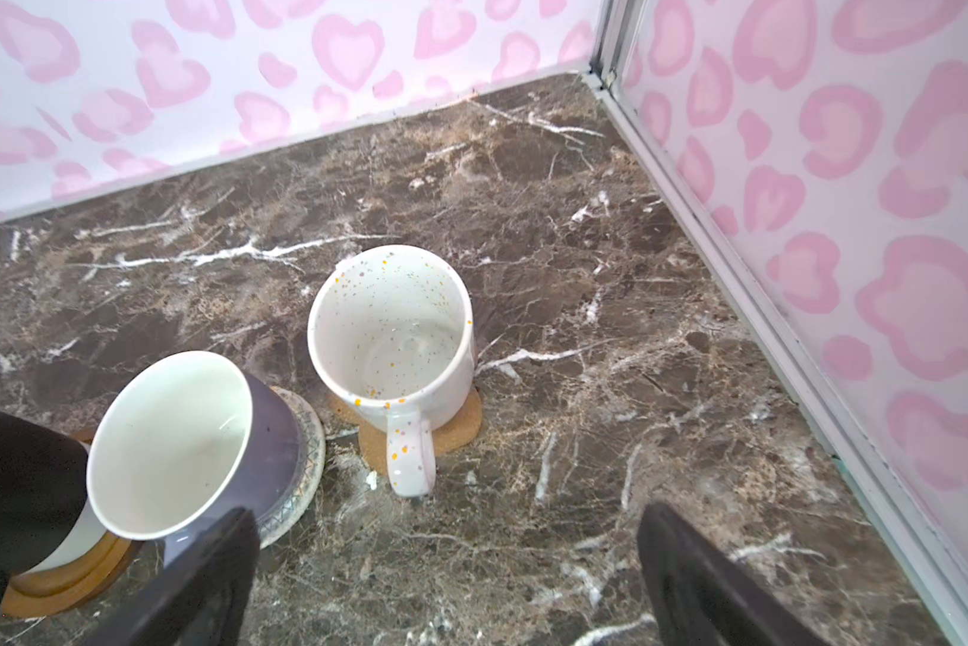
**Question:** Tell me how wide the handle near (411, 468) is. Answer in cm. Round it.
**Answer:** 2

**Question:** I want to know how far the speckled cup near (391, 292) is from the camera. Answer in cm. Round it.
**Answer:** 27

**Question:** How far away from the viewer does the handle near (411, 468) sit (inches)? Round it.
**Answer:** 7

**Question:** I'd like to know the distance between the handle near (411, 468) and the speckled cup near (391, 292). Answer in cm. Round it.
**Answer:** 11

